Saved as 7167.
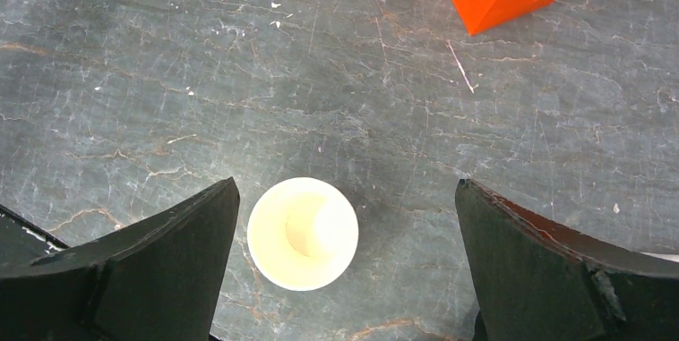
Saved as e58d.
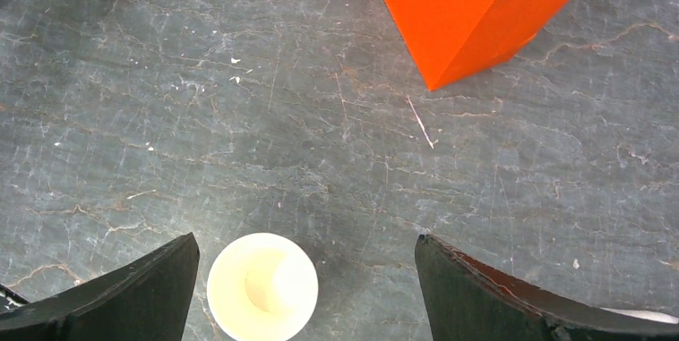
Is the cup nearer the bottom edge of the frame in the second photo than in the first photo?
Yes.
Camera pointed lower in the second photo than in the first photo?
No.
